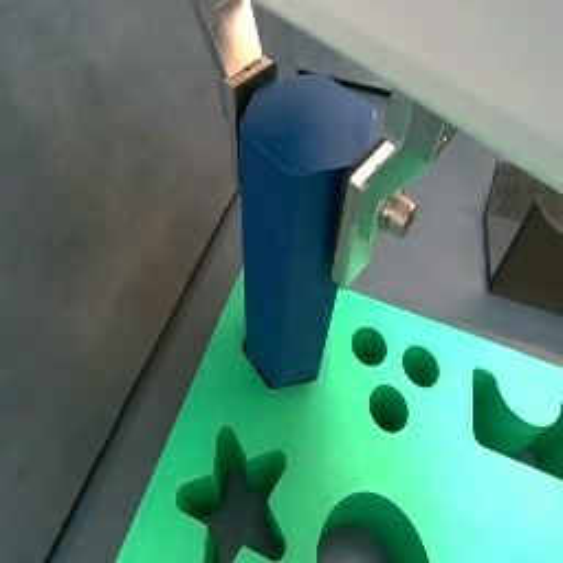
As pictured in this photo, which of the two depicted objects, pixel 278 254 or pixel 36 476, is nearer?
pixel 278 254

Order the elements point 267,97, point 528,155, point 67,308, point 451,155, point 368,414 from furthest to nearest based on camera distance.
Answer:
point 451,155 → point 67,308 → point 368,414 → point 267,97 → point 528,155

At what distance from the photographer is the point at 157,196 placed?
287 millimetres

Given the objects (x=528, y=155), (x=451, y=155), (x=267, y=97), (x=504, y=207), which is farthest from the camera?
(x=451, y=155)

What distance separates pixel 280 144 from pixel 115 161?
0.197 meters

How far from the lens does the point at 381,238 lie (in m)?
0.337

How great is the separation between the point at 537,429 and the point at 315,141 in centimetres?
18.1

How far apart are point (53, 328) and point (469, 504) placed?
24.4 centimetres

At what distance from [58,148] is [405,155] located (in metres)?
0.232

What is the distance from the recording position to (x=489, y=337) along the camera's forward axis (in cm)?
27.8

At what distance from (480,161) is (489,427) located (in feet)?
0.941

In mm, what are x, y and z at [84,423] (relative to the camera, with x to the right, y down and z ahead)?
(-120, 66, 216)

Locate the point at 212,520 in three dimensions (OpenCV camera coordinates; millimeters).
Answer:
(-36, 103, 198)

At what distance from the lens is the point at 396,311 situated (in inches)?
8.88

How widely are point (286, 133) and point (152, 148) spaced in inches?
8.24

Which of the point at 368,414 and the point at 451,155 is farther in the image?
the point at 451,155

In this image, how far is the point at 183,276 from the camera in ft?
0.959

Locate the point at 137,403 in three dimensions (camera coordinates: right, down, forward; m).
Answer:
(-0.098, 0.064, 0.245)

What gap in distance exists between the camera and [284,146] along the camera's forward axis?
0.115 metres

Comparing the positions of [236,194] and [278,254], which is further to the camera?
[236,194]

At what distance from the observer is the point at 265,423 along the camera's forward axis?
0.186 meters

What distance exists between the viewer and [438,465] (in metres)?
0.176

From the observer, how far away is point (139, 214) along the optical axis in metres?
0.272
